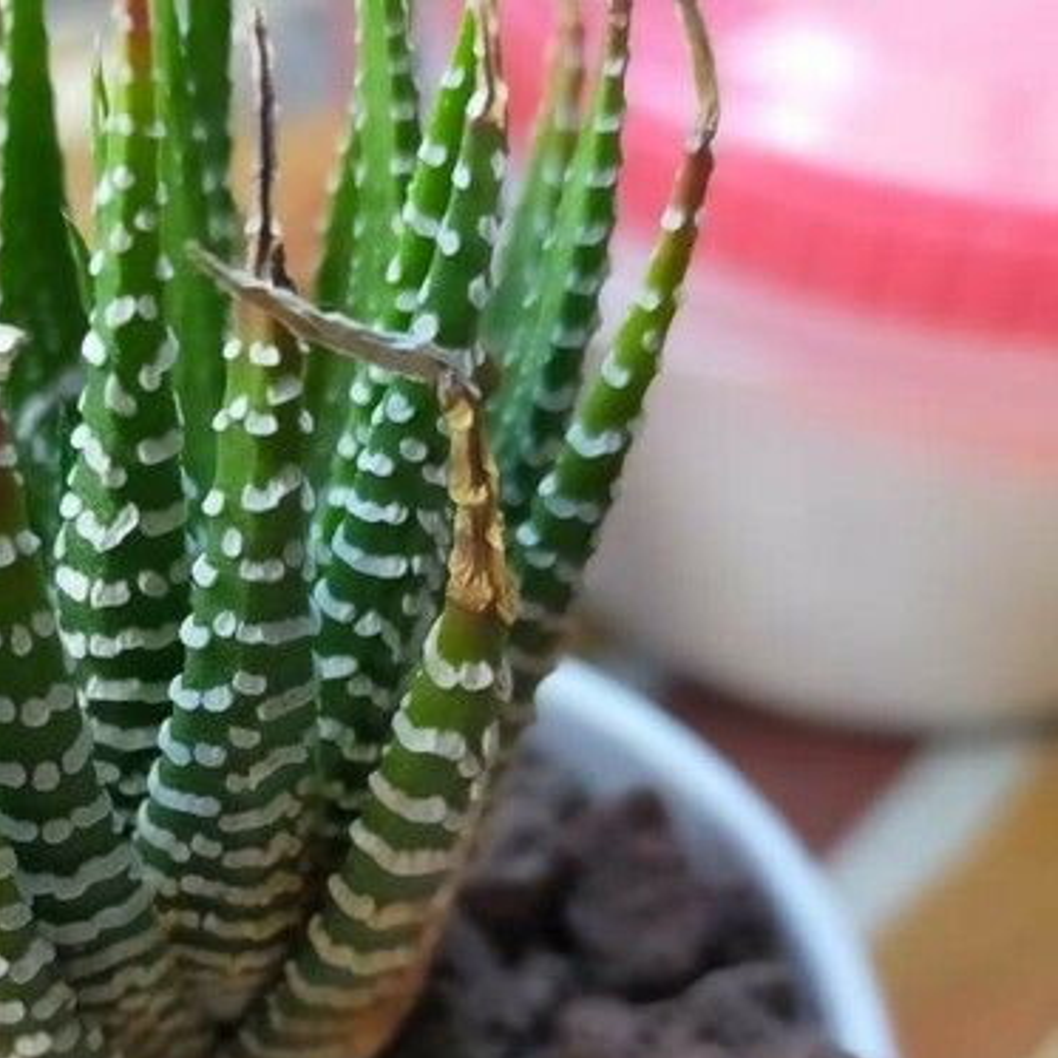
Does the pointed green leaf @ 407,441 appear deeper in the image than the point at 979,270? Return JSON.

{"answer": false}

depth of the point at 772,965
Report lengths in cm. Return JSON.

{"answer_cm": 27.6}

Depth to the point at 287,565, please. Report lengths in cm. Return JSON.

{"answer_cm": 21.9}

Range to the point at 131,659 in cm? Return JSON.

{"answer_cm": 23.4}

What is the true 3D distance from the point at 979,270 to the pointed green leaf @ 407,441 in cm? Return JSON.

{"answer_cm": 7.8}

